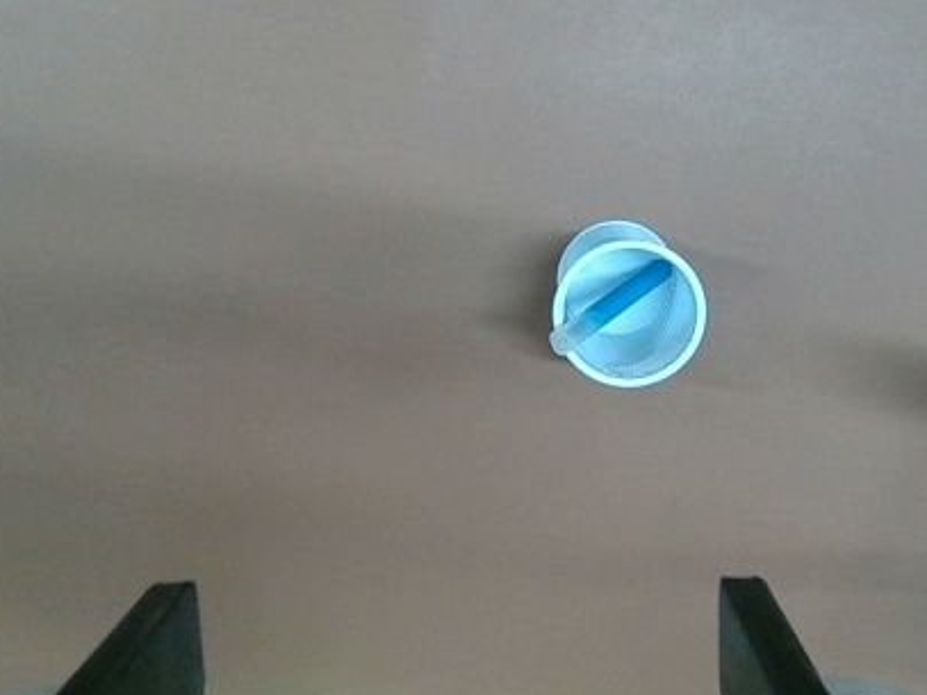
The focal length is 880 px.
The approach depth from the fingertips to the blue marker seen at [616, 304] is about 15.6 in.
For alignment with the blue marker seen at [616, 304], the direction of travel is right.
